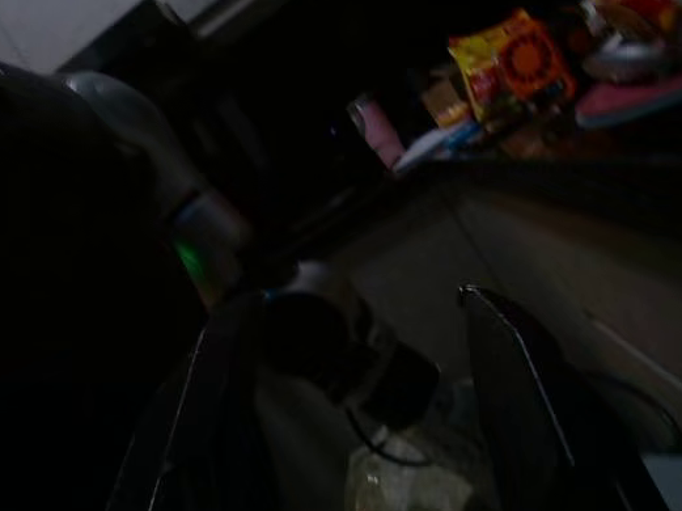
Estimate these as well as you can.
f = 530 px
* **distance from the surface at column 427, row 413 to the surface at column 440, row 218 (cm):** 70
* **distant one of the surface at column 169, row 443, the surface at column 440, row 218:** surface at column 440, row 218
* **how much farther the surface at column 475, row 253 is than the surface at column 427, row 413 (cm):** 64
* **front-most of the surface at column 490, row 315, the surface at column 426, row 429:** surface at column 490, row 315
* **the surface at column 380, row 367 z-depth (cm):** 35
